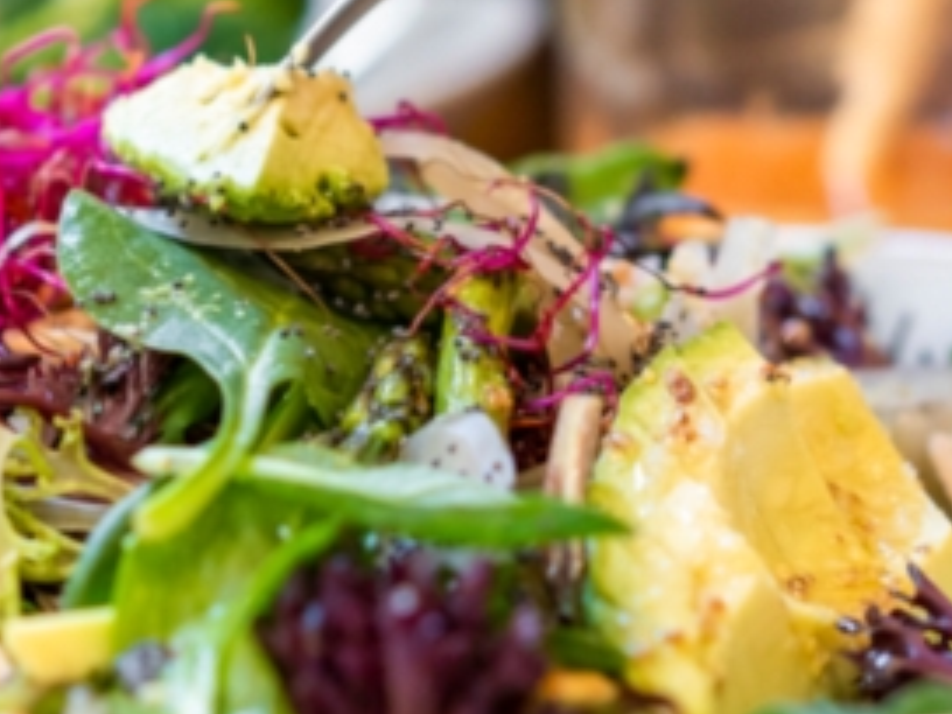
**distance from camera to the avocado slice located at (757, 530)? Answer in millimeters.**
349

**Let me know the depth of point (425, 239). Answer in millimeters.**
378

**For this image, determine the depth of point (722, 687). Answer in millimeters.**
319

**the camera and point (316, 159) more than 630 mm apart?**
no

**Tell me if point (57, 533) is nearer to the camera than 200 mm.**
no

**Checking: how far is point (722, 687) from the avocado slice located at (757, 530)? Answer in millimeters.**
33

